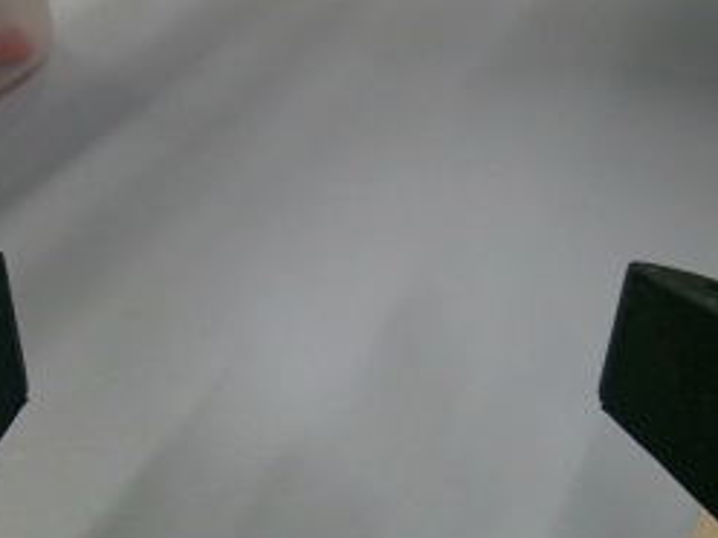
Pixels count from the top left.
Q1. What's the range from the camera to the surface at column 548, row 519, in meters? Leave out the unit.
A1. 0.137

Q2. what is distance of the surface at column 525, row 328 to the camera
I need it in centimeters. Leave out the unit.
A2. 16.3

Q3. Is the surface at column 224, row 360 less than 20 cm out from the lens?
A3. yes

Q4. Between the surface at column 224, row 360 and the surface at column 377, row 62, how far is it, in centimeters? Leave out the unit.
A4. 12.0

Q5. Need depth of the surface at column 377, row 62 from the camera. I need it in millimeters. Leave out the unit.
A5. 215

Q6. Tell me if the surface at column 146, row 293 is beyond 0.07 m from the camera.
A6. yes

